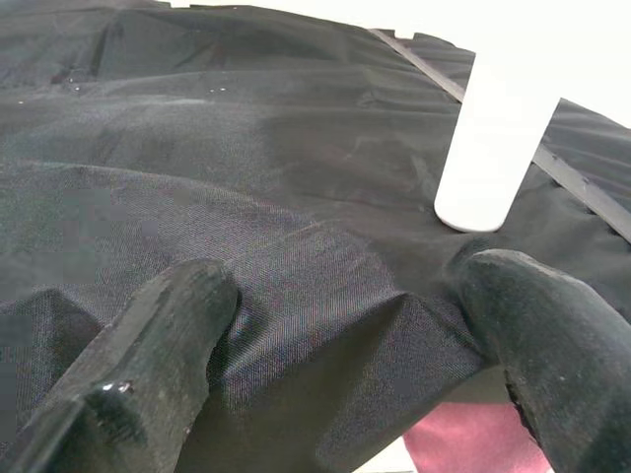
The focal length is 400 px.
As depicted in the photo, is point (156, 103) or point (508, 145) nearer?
point (508, 145)

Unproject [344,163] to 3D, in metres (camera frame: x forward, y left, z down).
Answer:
(0.179, -0.013, -0.031)

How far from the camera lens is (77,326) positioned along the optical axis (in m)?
0.10

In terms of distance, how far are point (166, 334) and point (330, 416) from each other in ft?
0.16

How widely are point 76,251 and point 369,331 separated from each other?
0.09 m

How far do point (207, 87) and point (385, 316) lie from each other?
0.622 ft

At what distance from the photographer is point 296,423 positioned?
0.09 meters

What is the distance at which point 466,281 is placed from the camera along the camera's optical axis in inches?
3.79

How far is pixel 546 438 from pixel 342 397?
0.04 metres

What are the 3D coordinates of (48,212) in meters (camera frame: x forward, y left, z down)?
(0.129, 0.086, -0.007)

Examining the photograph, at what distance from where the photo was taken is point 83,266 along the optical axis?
113 millimetres

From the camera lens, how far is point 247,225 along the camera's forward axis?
0.13 meters

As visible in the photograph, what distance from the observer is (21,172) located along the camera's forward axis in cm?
14.1

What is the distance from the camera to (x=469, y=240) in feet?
0.46

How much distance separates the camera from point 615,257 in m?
0.14

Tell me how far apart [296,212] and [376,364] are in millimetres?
60

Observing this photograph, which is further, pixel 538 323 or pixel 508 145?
pixel 508 145

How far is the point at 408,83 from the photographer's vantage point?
0.29 m

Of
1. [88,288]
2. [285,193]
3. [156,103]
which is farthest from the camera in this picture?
[156,103]

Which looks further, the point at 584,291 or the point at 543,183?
the point at 543,183

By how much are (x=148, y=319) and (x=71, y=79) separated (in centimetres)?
23.5

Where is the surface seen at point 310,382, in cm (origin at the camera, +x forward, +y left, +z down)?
(9.5, 0.1, 3.6)

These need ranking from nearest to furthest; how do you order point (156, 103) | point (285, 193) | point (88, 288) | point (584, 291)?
point (584, 291) → point (88, 288) → point (285, 193) → point (156, 103)
